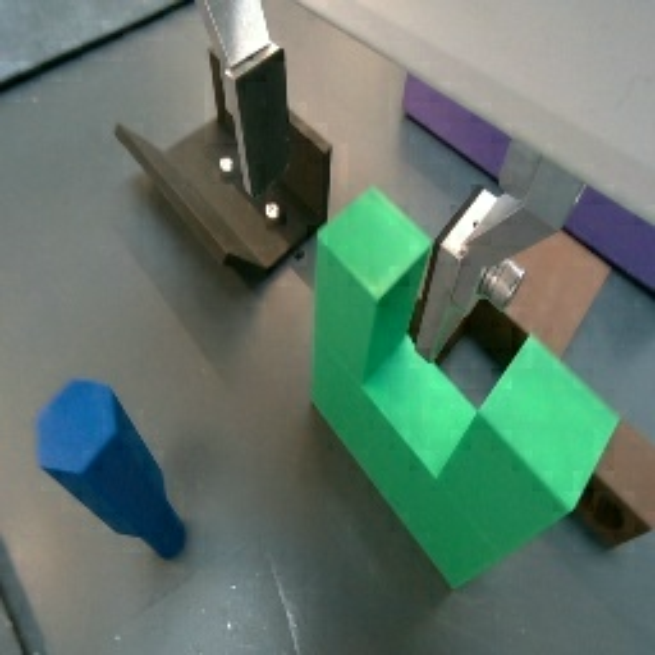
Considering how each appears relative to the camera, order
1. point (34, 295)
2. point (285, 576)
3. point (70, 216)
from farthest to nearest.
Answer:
point (70, 216)
point (34, 295)
point (285, 576)

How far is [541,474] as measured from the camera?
0.11 m

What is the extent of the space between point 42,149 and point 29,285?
0.343ft

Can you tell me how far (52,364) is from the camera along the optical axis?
0.748ft

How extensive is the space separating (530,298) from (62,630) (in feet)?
0.86

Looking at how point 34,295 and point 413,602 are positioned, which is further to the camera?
point 34,295

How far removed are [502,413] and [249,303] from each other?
170 millimetres

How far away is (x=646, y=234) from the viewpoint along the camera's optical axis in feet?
0.83

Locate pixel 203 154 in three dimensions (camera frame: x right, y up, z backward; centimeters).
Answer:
(-8.9, 9.9, -30.3)

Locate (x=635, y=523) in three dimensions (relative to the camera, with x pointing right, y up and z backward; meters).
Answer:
(0.142, -0.066, -0.177)

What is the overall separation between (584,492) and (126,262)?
0.28 meters

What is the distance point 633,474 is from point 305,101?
30.2cm

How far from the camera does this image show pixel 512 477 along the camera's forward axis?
117 mm

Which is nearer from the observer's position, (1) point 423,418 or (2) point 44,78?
(1) point 423,418

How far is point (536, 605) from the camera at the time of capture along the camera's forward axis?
0.606ft

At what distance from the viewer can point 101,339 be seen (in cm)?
23.6

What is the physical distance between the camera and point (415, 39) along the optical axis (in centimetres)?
7.6

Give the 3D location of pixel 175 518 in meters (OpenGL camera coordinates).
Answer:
(-0.064, -0.063, -0.176)

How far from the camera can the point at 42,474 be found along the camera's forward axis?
20.1cm

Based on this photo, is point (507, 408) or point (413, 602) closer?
point (507, 408)

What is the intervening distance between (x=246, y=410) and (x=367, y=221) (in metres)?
0.11

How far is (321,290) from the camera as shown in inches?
6.25

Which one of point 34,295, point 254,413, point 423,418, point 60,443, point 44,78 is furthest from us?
point 44,78
